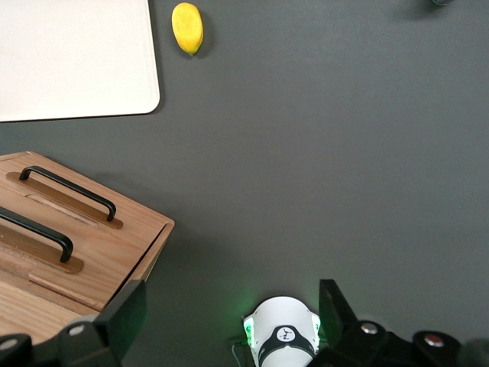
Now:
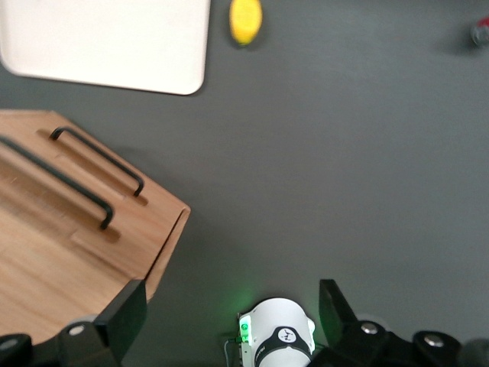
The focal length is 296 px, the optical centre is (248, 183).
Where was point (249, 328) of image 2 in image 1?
[252, 330]
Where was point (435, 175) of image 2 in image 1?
[419, 148]
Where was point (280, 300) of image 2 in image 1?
[280, 299]
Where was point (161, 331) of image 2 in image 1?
[171, 342]
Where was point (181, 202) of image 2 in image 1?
[164, 217]
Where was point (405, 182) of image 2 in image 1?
[387, 161]
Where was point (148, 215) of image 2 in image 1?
[122, 238]
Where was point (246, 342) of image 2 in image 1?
[250, 344]
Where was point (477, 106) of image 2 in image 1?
[452, 69]
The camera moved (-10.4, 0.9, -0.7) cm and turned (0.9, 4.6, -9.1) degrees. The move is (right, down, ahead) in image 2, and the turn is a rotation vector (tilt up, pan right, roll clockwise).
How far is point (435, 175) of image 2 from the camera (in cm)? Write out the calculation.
In image 1: (419, 148)
Lens distortion: small
Corrected for the turn = (419, 148) rotated by (-0.9, -4.6, 9.1) degrees = (391, 179)
Parallax in x = 391 - 435 = -44 px
Pixels from centre = 391 - 248 = 143 px
Depth = (focal length × move right - pixels from centre × move ahead) / parallax = (296 × (-10.4) - 143 × (-0.7)) / (-44) = (-3078.4 - (-100.1)) / (-44) = -2978.3 / (-44) = 67.7 cm
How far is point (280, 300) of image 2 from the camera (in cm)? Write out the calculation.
In image 1: (280, 299)
Lens distortion: small
Corrected for the turn = (280, 299) rotated by (-0.9, -4.6, 9.1) degrees = (237, 306)
Parallax in x = 237 - 280 = -43 px
Pixels from centre = 237 - 248 = -11 px
Depth = (focal length × move right - pixels from centre × move ahead) / parallax = (296 × (-10.4) - (-11) × (-0.7)) / (-43) = (-3078.4 - 7.7) / (-43) = -3086.1 / (-43) = 71.8 cm
